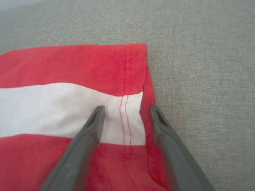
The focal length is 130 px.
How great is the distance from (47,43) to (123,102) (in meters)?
0.13

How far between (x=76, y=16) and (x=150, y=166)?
0.653 ft

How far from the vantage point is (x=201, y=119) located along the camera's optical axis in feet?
0.30

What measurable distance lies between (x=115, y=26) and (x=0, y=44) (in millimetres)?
182

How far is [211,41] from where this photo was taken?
0.378ft

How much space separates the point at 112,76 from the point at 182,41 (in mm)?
73

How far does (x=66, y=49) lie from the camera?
5.67 inches

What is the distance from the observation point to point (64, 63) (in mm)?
135

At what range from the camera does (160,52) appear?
12.2 centimetres

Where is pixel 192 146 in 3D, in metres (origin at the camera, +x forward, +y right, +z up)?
(0.087, 0.046, -0.036)

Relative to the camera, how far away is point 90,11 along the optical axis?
0.18 meters

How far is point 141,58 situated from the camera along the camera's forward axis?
12.3 centimetres

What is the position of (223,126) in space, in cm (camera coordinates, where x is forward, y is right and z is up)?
(8.7, 6.8, -2.2)

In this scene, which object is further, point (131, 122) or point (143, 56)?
point (143, 56)

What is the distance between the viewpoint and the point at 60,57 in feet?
0.46

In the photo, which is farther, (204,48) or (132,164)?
(204,48)

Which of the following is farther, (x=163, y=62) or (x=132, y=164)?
(x=163, y=62)

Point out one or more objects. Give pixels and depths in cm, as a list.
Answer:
- garment (54, 66): 13.4 cm
